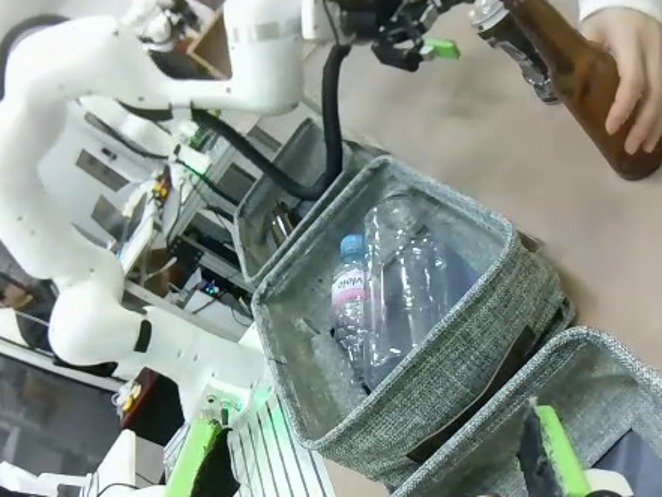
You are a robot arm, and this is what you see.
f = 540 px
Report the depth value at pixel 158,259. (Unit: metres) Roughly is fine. around 2.83 m
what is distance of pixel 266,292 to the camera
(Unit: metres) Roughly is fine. around 0.61 m
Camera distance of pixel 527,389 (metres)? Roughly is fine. around 0.30 m
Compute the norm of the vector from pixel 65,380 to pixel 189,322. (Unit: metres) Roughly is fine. around 3.10 m
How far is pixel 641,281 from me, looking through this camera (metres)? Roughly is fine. around 0.35 m
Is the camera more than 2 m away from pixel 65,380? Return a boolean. true
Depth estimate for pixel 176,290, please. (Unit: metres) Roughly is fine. around 2.84 m
